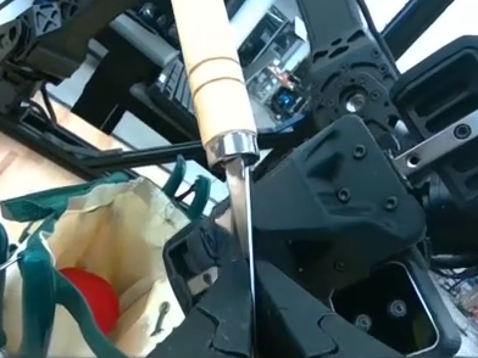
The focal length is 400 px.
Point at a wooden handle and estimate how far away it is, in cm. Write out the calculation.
Location: (217, 83)
Edge pixels: (185, 65), (236, 53)
Span in the image = √((236 - 185)² + (65 - 53)²) = 52 px
Real span ≈ 1.6 cm
Depth = focal length · real span / span in the image = 400 · 1.6 / 52 = 12.3 cm
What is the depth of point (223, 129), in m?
0.109
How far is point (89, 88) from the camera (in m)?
0.927
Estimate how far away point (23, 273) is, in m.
0.173
